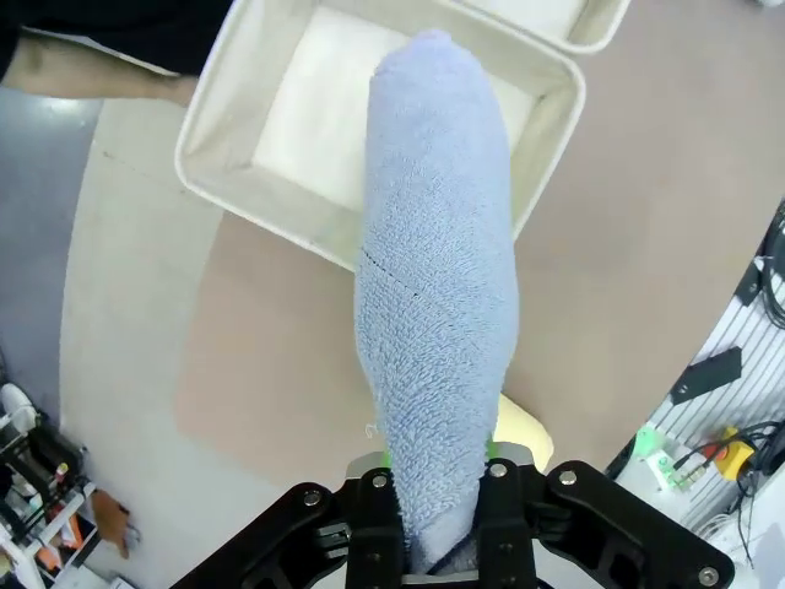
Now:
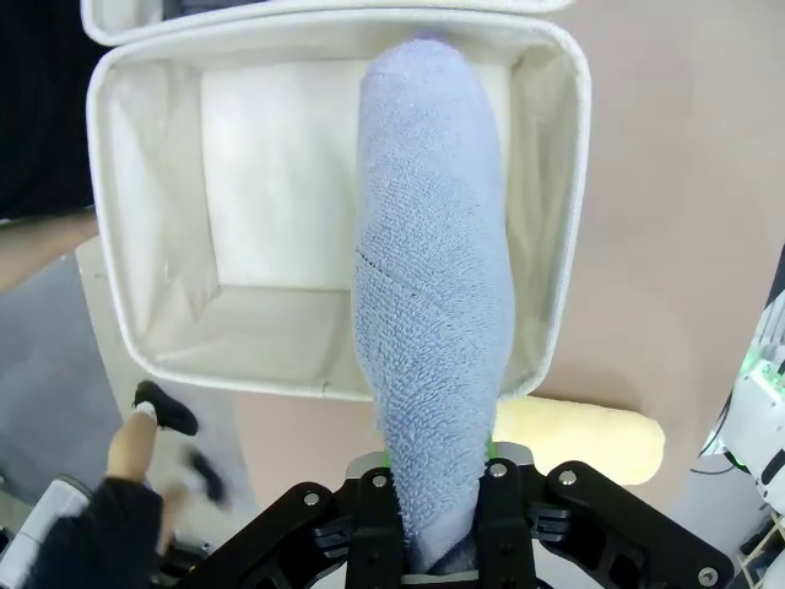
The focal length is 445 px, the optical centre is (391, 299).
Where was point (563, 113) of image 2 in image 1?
[558, 123]
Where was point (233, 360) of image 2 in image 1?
[247, 203]
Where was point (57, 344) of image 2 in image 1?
[38, 199]
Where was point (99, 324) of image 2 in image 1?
[86, 198]
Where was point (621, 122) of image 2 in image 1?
[604, 172]
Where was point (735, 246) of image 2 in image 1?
[664, 311]
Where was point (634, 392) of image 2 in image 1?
[539, 402]
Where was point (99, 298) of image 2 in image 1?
[98, 174]
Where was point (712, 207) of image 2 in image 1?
[654, 270]
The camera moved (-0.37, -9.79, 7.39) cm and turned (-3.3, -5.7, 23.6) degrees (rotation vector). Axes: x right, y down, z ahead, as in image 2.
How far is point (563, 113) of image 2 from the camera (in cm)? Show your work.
Match in image 1: (558, 123)
Lens distortion: too large to triangulate
Estimated depth ≈ 21.3 cm
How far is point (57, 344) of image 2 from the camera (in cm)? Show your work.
Match in image 1: (38, 199)
Lens distortion: too large to triangulate
Estimated depth ≈ 159.8 cm
